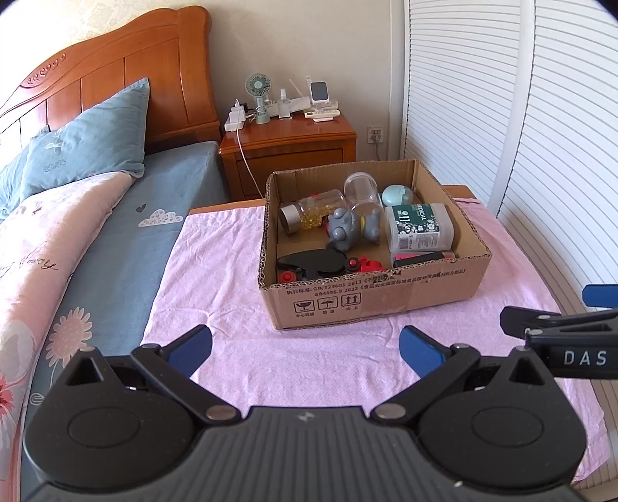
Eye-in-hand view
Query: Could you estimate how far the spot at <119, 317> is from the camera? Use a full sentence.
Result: As far as I can tell, the spot at <119, 317> is 450 millimetres from the camera.
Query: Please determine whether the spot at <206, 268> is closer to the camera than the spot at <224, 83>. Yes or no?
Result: Yes.
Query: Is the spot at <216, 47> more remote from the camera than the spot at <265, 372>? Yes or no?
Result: Yes.
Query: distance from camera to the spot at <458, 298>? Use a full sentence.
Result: The spot at <458, 298> lies at roughly 310 millimetres from the camera.
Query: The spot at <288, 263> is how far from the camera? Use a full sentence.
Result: The camera sees the spot at <288, 263> at a depth of 356 millimetres.
